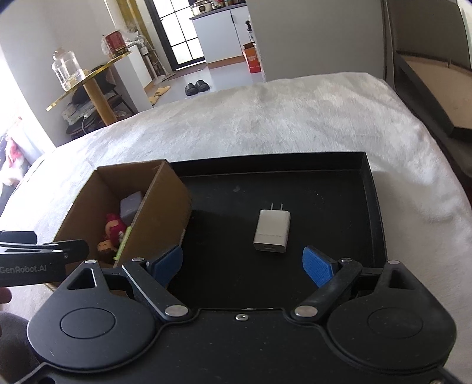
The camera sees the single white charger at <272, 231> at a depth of 24.2 centimetres.
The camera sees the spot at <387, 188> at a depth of 25.3 centimetres.
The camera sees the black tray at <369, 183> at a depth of 24.4 centimetres.
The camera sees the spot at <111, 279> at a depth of 7.5 centimetres.
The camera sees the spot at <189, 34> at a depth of 237.9 centimetres.
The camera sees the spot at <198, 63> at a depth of 269.4 centimetres.
